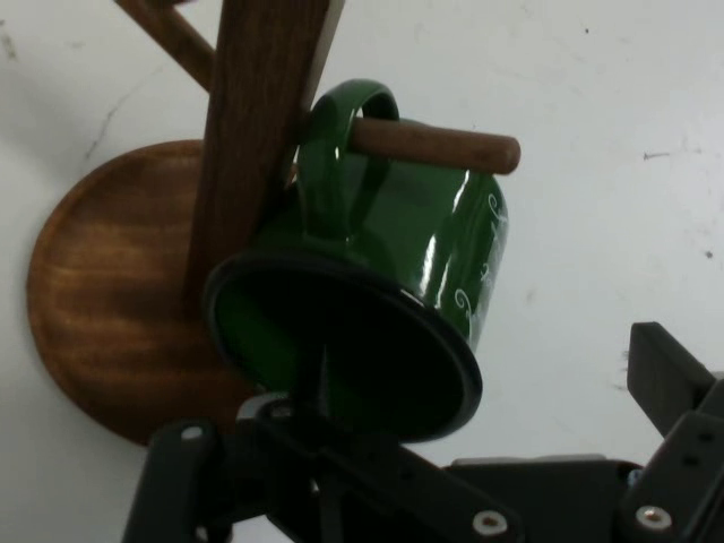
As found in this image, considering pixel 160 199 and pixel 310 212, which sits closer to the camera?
pixel 310 212

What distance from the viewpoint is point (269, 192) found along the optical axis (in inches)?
7.23

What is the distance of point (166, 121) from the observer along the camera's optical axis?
325 millimetres

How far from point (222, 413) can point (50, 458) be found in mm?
64

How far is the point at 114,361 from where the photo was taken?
0.851 feet

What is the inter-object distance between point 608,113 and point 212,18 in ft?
0.825

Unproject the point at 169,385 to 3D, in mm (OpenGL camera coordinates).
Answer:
(-74, -44, -262)

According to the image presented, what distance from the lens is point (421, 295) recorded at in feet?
0.581

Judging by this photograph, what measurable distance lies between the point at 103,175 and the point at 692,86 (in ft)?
1.324

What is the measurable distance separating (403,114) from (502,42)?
0.337 ft

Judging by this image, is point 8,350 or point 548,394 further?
point 548,394

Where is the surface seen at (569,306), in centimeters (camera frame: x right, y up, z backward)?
(11.0, -1.9, -36.4)

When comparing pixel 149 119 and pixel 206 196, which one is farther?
pixel 149 119

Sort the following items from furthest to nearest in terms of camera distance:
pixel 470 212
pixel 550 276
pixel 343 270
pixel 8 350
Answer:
pixel 550 276 → pixel 8 350 → pixel 470 212 → pixel 343 270

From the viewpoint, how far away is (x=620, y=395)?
350 millimetres

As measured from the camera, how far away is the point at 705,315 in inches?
15.48

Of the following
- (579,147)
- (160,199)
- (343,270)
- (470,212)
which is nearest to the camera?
(343,270)

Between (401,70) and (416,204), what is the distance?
0.747ft

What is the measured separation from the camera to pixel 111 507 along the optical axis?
256 millimetres

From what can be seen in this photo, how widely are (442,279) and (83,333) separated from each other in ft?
0.488

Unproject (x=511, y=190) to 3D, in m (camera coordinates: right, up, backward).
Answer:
(0.085, 0.045, -0.388)

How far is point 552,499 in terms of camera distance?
0.105 meters

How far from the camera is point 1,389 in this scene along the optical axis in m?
0.260
